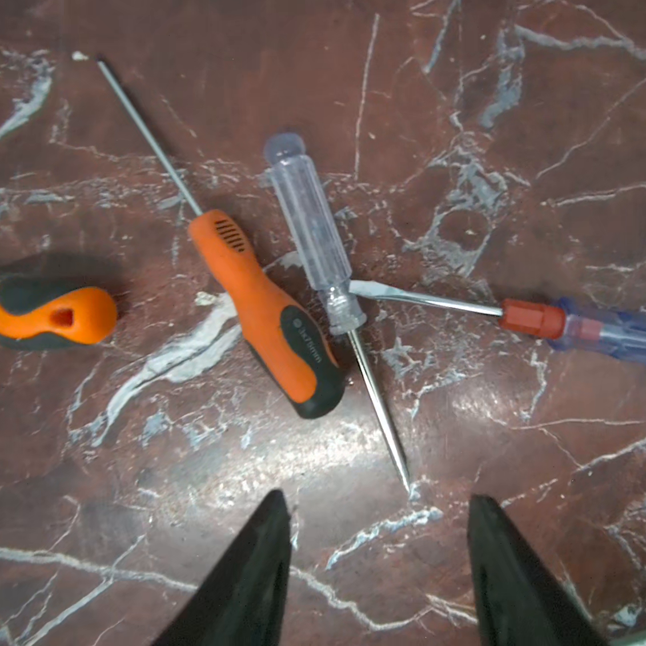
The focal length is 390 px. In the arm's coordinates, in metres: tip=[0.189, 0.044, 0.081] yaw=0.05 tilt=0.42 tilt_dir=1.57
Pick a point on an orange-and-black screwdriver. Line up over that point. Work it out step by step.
Orange-and-black screwdriver: pixel (24, 313)
Spot straight below the gripper: (377, 421)
Offset right in the image ≈ -0.126 m
Offset up in the image ≈ 0.041 m
Image right, in the arm's axes = (cos(yaw), sin(yaw)) = (cos(0.05), sin(0.05)) = (0.999, 0.050)
Image up, in the arm's axes = (-sin(yaw), cos(yaw)) = (-0.050, 0.999)
Move = offset right · image right + offset up · image up = -0.126 · (0.999, 0.050) + 0.041 · (-0.050, 0.999) = (-0.128, 0.035) m
Target = tip + move = (0.189, 0.044) + (-0.128, 0.035) = (0.061, 0.079) m
Length of the move = √((-0.128)² + 0.035²) = 0.133 m
Already lined up (within 0.02 m)? 0.133 ≥ 0.02, so no
